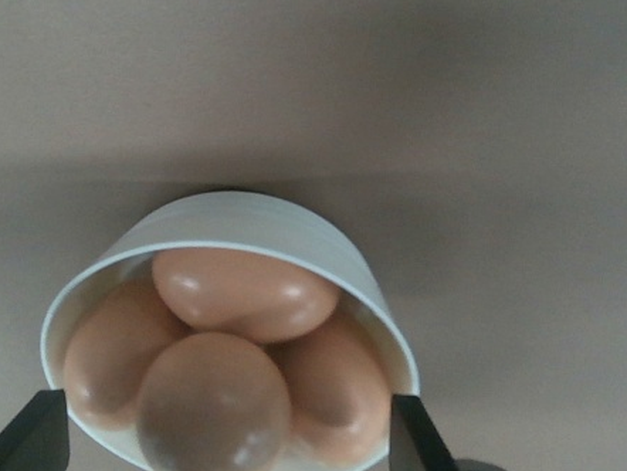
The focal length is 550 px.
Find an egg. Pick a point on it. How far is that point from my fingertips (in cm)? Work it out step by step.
Where the fingertips would meet: at (234, 406), depth ≈ 16.4 cm
Egg: at (213, 414), depth ≈ 14.1 cm
Forward = object depth - fingertip depth = 14.1 - 16.4 = -2.3 cm
Right of the fingertips ≈ -0.4 cm
Down from the fingertips ≈ -0.6 cm
Total distance = √(forward² + right² + down²) = √((-2.3)² + (-0.4)² + (-0.6)²) = 2.4 cm
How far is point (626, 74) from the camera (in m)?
0.152
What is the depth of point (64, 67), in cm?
16.6
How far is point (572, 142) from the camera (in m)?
0.164
